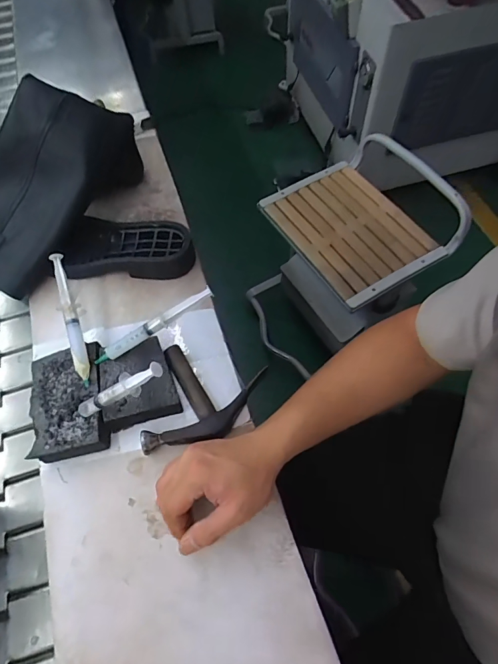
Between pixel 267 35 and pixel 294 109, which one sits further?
pixel 267 35

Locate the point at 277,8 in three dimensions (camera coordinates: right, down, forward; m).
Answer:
(0.149, -1.700, 2.147)

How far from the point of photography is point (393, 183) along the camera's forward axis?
1.195m

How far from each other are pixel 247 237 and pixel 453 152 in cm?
82.3

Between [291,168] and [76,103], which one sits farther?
[291,168]

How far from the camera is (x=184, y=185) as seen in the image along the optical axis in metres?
1.745

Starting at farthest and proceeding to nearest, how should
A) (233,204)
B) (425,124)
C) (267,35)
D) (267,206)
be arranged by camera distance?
(267,35) > (233,204) > (425,124) > (267,206)

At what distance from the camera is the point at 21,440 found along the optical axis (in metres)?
0.544

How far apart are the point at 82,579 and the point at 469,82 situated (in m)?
1.572

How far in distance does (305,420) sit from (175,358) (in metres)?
0.184

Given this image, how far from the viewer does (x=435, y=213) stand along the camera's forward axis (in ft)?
4.470

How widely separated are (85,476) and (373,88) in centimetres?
131.9

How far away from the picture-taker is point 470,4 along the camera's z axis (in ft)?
3.555

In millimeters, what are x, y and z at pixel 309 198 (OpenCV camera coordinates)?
(151, -335, 1026)

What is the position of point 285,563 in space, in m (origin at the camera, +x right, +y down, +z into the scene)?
(0.037, 0.238, 0.420)

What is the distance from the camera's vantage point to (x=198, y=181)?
1750mm

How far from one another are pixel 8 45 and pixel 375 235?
3.387 ft

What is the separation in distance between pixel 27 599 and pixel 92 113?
632mm

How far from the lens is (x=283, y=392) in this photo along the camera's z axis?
1.222 meters

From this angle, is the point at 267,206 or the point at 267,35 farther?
the point at 267,35

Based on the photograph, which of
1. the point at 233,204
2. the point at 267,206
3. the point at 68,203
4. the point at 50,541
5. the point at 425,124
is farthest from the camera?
the point at 233,204

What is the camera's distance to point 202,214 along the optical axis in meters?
1.692

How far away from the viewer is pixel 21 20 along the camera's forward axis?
3.479ft
